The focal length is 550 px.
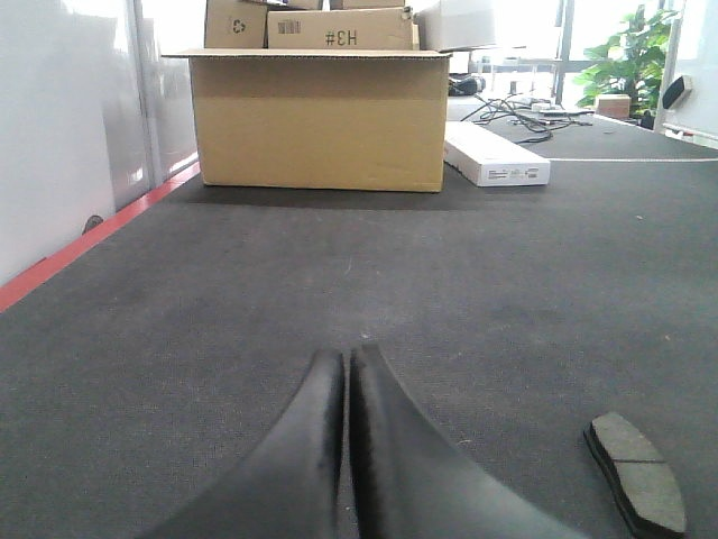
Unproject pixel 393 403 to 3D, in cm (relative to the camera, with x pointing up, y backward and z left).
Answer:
(-2.6, -9.2, -0.8)

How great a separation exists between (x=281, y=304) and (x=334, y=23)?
1.962 ft

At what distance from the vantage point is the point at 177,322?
0.544 m

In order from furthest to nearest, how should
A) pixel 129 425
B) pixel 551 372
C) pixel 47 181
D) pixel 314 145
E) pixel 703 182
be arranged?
pixel 703 182 > pixel 314 145 > pixel 47 181 > pixel 551 372 > pixel 129 425

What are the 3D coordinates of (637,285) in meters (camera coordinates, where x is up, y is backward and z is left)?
(-0.044, -0.629, -0.330)

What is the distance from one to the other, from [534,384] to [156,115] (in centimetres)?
94.1

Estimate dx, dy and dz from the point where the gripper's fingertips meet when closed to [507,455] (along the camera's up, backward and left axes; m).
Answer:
(-0.108, -0.250, -0.108)

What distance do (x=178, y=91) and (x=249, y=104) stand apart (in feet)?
1.159

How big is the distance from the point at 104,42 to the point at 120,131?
0.485 feet

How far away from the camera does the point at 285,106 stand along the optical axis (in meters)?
0.992

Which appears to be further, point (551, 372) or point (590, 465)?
point (551, 372)

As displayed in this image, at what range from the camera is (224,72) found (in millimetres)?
982

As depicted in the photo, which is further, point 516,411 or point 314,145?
point 314,145

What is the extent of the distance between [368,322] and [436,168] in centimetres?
53.0

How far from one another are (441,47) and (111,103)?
56.0 centimetres

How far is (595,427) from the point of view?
1.243ft

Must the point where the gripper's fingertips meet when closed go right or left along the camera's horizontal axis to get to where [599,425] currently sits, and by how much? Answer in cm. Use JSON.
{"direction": "right", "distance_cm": 17.4}

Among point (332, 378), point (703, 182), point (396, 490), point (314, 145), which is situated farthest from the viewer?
point (703, 182)

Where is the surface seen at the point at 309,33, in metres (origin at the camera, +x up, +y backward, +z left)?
(0.376, -0.981, 0.062)

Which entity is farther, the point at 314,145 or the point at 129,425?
the point at 314,145

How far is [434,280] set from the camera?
2.109 feet

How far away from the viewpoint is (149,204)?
37.15 inches

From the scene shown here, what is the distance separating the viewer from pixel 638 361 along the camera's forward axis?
0.480 meters

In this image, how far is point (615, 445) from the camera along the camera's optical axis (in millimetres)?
362

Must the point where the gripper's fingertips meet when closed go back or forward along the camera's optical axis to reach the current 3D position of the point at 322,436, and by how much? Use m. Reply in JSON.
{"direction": "back", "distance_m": 0.038}

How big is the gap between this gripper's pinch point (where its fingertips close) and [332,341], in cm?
39.1

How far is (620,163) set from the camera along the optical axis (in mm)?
1278
